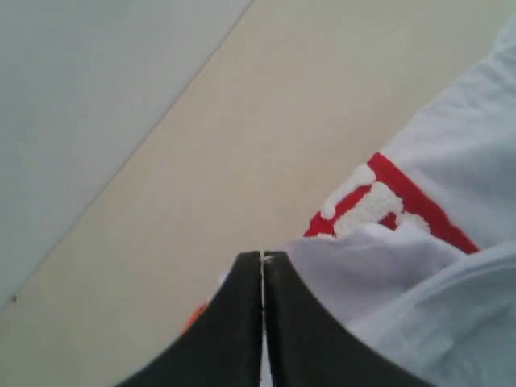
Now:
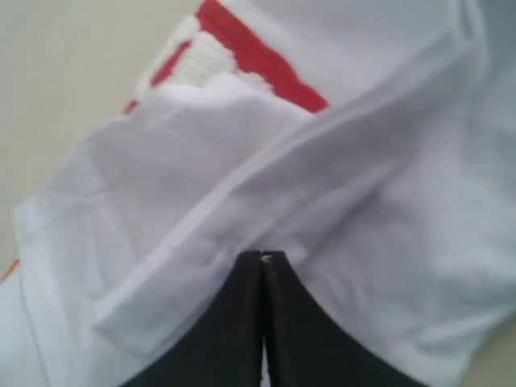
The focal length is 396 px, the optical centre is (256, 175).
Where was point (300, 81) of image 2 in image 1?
[450, 223]
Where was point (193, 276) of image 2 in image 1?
hidden
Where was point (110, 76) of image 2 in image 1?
[285, 185]
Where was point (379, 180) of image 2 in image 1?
[510, 300]
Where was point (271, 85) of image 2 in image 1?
[430, 224]
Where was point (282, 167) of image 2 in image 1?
[443, 284]
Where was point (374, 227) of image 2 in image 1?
[506, 332]
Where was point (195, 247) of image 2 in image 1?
[377, 328]
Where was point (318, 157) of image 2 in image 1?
[469, 281]
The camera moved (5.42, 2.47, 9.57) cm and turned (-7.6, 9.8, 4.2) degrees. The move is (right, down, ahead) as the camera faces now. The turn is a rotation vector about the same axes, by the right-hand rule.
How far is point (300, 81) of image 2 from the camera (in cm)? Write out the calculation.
In image 1: (450, 223)
Lens distortion: small
Without the rotation = (450, 223) rotated by (7.6, -9.8, -4.2) degrees = (372, 158)
Disparity in y = 158 - 81 = 77 px
Pixels from centre = 158 - 175 = -17 px
Depth = (focal length × move down - pixels from centre × move ahead) / disparity = (396 × 2.47 - (-17) × 9.57) / 77 = (978.12 - (-162.69)) / 77 = 1140.81 / 77 = 14.8 cm
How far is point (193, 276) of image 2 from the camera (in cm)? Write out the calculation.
In image 1: hidden, so can't triangulate
Depth by eye ≈ 14.5 cm
